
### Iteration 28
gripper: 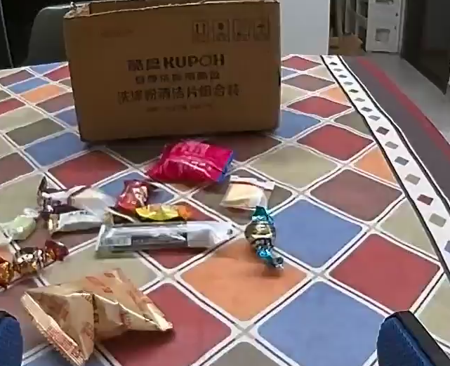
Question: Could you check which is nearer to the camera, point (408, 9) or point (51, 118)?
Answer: point (51, 118)

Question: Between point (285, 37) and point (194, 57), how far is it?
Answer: 3.8 feet


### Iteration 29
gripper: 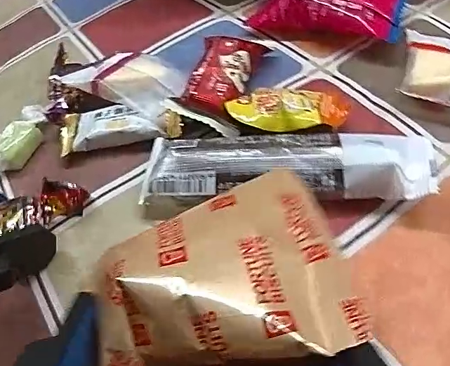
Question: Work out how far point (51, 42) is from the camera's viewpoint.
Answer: 0.8 feet

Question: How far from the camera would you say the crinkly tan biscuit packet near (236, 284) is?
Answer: 0.3 feet

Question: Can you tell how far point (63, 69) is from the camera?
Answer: 0.7 feet

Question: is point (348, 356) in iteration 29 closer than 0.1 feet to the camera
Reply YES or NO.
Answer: NO


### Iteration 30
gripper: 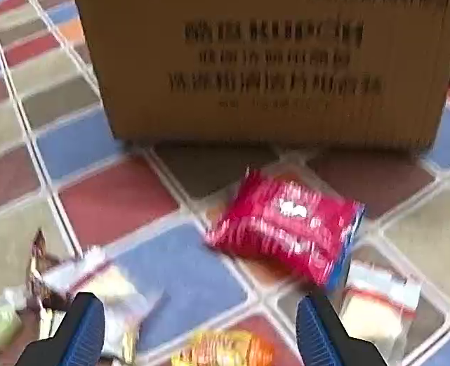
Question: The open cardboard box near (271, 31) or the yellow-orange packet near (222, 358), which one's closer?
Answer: the yellow-orange packet

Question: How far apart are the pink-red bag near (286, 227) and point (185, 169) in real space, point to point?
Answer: 0.3 feet


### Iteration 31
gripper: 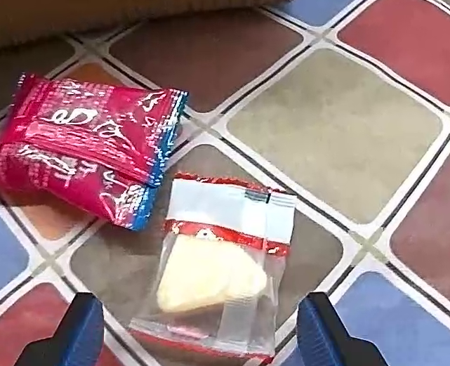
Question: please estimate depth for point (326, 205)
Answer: 0.5 feet

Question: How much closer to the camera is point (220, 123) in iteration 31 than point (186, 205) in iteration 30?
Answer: 0.3 feet

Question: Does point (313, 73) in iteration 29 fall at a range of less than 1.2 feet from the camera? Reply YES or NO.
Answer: YES

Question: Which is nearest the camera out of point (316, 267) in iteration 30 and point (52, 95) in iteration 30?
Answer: point (316, 267) in iteration 30

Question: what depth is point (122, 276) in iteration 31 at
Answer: 0.4 feet

